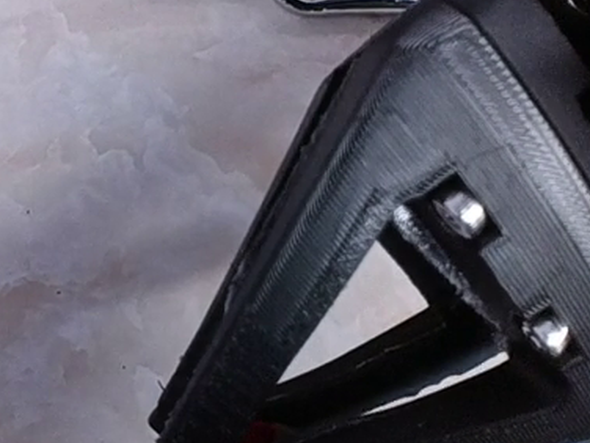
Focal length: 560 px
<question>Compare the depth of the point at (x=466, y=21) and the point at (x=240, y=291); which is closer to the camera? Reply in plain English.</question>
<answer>The point at (x=466, y=21) is the nearer one.</answer>
